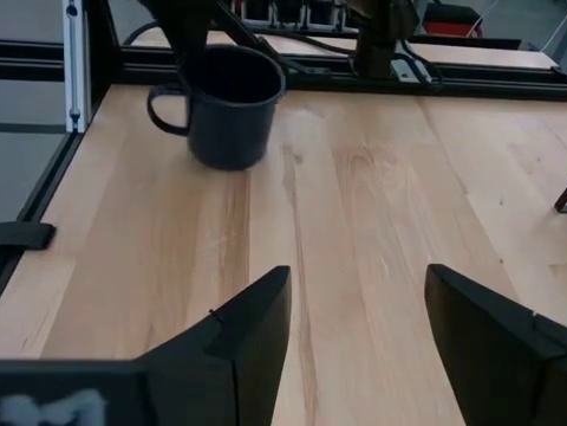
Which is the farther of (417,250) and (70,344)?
(417,250)

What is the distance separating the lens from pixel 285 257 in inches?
13.32

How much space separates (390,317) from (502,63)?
55.2 centimetres

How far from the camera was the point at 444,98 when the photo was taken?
545mm

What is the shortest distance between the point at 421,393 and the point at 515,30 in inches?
140.88

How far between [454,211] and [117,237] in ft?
1.071

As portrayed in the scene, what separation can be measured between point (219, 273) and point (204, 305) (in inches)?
1.20

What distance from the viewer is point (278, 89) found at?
0.386m

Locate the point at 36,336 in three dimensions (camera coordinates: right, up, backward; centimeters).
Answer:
(-17.3, -8.7, -28.4)

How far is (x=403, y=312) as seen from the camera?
0.303 metres

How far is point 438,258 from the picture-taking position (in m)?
0.342

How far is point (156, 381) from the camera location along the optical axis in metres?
0.038

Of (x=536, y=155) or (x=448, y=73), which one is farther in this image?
(x=448, y=73)

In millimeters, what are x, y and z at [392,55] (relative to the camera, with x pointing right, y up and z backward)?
(151, 217, -512)

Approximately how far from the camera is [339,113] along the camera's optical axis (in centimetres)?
50.3

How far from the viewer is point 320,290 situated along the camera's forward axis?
0.315 m

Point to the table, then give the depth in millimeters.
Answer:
[232,225], 361 millimeters

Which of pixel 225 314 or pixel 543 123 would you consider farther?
pixel 543 123

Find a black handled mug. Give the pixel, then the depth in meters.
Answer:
[225, 113], 0.353 meters
